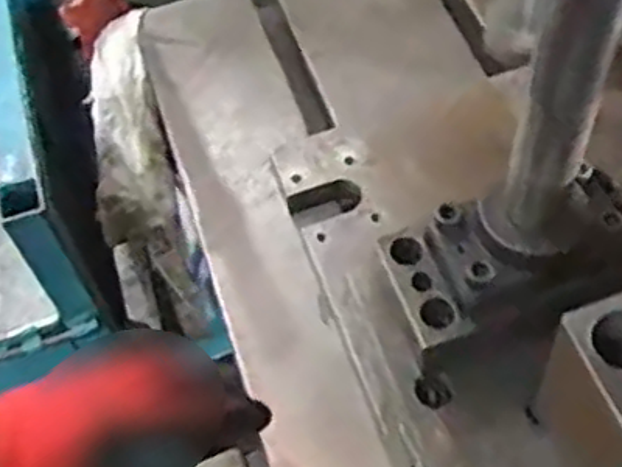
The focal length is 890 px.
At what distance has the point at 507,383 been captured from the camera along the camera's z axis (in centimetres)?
49.9

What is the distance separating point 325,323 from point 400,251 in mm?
189

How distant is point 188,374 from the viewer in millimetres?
496

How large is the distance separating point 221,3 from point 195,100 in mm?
102

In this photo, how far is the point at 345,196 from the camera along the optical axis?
699 mm

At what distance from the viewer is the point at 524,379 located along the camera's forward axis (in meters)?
0.49

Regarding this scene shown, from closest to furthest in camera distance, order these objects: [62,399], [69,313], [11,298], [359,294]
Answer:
[62,399], [359,294], [69,313], [11,298]

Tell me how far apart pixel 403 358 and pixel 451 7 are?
46.0cm

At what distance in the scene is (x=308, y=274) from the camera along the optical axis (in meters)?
0.69

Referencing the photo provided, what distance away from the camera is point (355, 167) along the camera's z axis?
70.4cm

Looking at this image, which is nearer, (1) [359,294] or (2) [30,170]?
(1) [359,294]

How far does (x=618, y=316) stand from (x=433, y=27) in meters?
0.51

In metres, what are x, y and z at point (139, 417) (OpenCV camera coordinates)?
(-0.090, 0.095, 0.481)

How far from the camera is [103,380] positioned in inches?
19.13

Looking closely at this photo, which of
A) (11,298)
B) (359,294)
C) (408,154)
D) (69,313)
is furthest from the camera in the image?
(11,298)

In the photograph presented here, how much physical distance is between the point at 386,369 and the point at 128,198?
0.50 metres

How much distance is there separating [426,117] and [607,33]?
399mm

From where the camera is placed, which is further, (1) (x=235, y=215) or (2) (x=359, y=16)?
(2) (x=359, y=16)

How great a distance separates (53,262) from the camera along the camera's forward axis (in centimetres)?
86.6

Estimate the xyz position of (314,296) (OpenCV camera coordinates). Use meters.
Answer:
(0.003, 0.047, 0.681)

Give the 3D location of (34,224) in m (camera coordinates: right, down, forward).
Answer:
(-0.246, -0.009, 0.803)

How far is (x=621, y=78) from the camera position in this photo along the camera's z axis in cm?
72.9

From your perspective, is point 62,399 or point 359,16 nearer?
point 62,399
